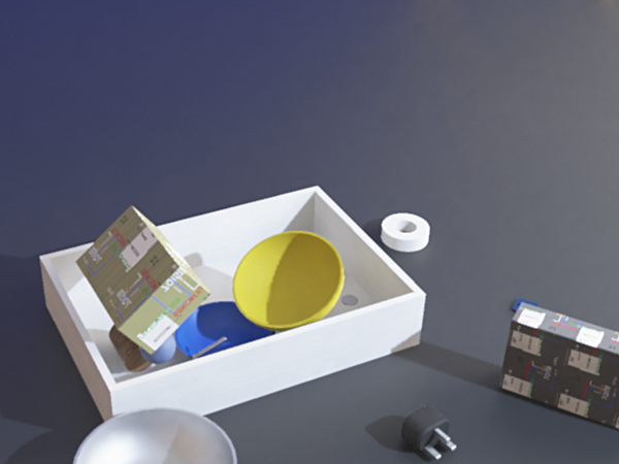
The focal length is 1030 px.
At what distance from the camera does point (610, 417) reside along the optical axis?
1.127 m

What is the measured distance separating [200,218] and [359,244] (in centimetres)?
20.4

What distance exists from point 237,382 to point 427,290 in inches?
12.55

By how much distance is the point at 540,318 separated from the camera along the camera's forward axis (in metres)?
1.125

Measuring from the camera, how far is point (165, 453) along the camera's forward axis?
105.5 cm

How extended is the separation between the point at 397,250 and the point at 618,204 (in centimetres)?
35.3

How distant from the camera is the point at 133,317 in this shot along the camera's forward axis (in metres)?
1.071

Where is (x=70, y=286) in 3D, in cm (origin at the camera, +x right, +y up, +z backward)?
(-29.4, -6.7, -125.7)

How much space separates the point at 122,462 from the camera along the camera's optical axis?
1041 mm

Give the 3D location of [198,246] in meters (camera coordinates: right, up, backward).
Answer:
(-0.143, -0.019, -1.323)

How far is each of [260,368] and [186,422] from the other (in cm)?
11.1

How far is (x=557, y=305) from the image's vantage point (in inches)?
51.39

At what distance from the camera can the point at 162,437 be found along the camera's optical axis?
1059 millimetres

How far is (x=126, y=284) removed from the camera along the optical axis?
110.7 cm

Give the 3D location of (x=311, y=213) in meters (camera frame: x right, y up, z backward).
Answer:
(0.002, 0.024, -1.387)

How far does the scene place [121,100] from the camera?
172.5cm
